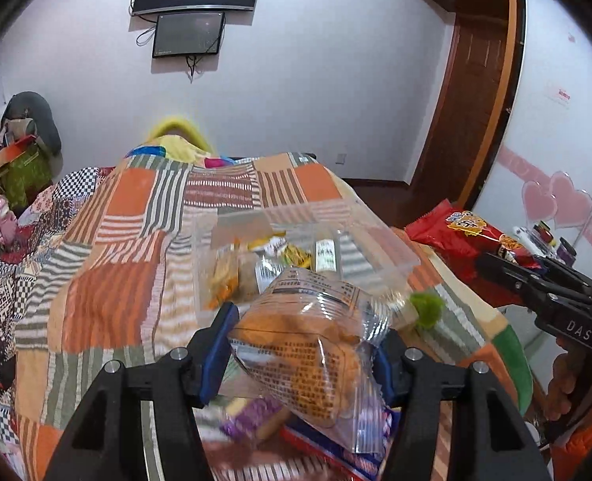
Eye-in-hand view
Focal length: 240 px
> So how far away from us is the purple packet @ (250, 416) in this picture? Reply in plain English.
0.16 metres or so.
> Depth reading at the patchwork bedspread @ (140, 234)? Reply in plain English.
0.46 metres, roughly.
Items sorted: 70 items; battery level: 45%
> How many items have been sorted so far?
So far, 70 items have been sorted.
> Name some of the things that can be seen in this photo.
Bed, patchwork cover, clear bin, snack packages, robot grippers, door, wall screen, backpack
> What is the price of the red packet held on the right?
Can't tell from the photo
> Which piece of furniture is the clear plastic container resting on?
The bed
